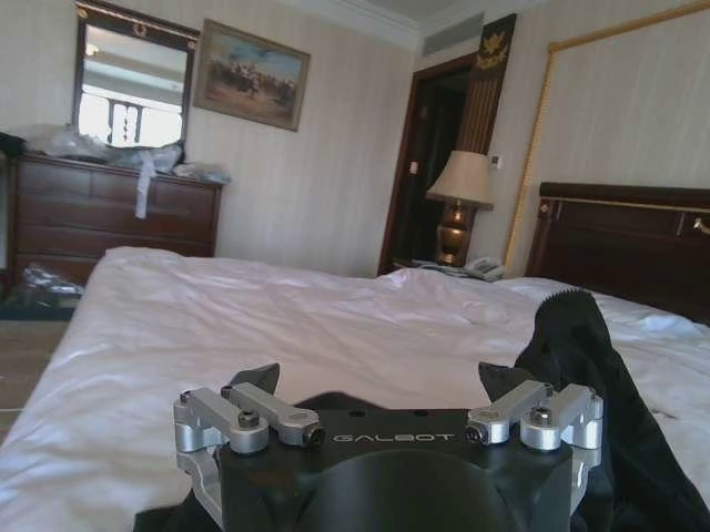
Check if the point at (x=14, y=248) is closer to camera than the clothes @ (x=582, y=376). No
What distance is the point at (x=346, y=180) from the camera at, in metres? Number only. 3.84
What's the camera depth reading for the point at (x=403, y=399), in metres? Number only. 0.71
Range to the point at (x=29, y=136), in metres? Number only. 2.53
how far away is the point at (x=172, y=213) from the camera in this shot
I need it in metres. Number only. 2.84
